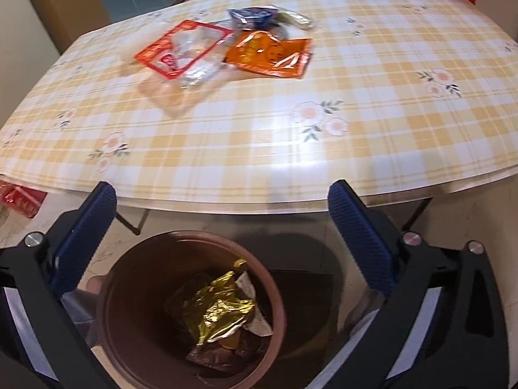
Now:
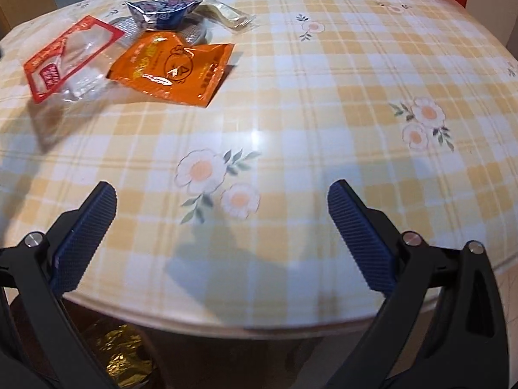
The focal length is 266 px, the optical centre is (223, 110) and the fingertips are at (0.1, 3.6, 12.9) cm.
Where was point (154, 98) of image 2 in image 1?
[261, 75]
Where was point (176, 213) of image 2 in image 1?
[298, 137]
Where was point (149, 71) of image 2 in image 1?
[255, 57]
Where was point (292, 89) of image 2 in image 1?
[353, 66]
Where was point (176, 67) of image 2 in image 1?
[274, 54]
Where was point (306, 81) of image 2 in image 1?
[361, 61]
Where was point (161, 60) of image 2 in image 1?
[263, 50]
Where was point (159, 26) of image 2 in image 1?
[255, 27]
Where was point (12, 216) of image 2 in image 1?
[151, 165]
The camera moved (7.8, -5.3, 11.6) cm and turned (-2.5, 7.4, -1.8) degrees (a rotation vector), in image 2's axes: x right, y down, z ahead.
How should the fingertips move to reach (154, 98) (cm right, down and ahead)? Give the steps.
Same point in image 1: (261, 75)
Lens distortion: small
Without the rotation = (261, 75) rotated by (2.5, -7.4, 1.8) degrees = (228, 64)
Shift in x = 228 - 154 = 74 px
Pixels from centre = 228 - 223 = 5 px
Depth = (focal length · move right - pixels from centre · move ahead) / shift = (266 · 7.8 - 5 · 11.6) / 74 = (2074.8 - 58) / 74 = 2016.8 / 74 = 27.3 cm
Right of the camera ≈ -7.2 cm
Down from the camera ≈ -1.3 cm
From the fingertips = (right, down, depth) - fingertips = (-7.2, -1.3, 27.3) - (0.1, 3.6, 12.9) = (-7.3, -4.9, 14.4) cm
Between the fingers? no
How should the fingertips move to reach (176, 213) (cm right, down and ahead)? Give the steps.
Same point in image 1: (298, 137)
Lens distortion: small
Without the rotation = (298, 137) rotated by (2.5, -7.4, 1.8) degrees = (261, 126)
Shift in y = 126 - 213 = -87 px
Pixels from centre = 126 - 110 = 16 px
Depth = (focal length · move down - pixels from centre · move ahead) / shift = (266 · (-5.3) - 16 · 11.6) / (-87) = (-1409.8 - 185.6) / (-87) = -1595.4 / (-87) = 18.3 cm
Right of the camera ≈ -3.5 cm
Down from the camera ≈ 7.6 cm
From the fingertips = (right, down, depth) - fingertips = (-3.5, 7.6, 18.3) - (0.1, 3.6, 12.9) = (-3.6, 4.0, 5.4) cm
Between the fingers? no
